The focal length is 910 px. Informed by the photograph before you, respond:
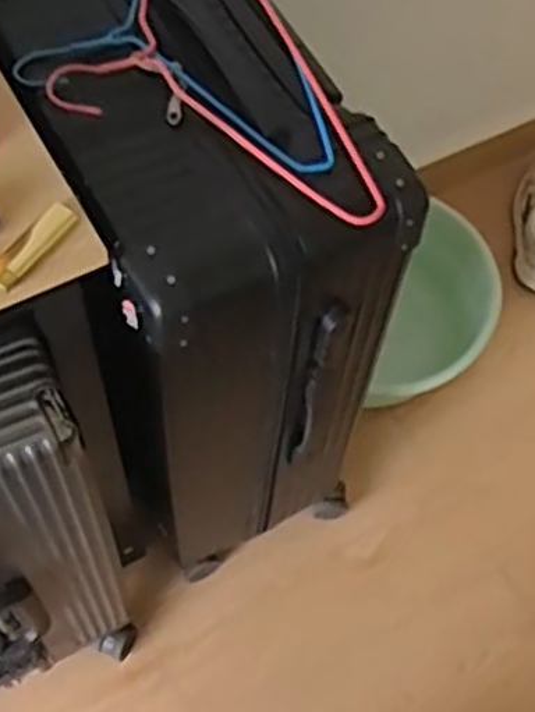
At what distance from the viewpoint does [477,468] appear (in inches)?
53.14

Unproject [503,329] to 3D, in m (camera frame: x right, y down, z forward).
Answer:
(0.375, -0.036, 1.487)

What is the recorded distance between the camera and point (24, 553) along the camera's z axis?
816 millimetres

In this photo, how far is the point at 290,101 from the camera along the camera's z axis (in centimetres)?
80.6

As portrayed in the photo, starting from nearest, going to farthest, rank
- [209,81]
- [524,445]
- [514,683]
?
[209,81], [514,683], [524,445]

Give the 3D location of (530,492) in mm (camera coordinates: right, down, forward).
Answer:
(382, 201, 1324)

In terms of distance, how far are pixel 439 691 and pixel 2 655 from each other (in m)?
0.592

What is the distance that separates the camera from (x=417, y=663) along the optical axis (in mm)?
1199

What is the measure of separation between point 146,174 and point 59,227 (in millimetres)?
117

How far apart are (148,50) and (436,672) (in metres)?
0.849

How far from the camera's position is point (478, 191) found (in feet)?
5.215

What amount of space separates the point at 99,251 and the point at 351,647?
74.5 centimetres

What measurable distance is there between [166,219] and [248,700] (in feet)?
2.318

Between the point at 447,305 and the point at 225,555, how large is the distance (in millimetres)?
481

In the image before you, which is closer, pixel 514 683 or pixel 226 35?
pixel 226 35

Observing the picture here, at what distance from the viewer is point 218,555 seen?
122.6cm

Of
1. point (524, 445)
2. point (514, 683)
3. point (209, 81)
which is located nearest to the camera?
point (209, 81)

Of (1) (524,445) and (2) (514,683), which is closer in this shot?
(2) (514,683)

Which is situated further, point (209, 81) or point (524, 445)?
point (524, 445)

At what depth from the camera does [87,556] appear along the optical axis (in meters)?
0.908

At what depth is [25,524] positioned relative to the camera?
778 mm

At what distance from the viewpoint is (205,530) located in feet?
3.742

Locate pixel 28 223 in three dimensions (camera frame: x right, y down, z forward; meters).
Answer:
(-0.174, -0.094, 0.676)
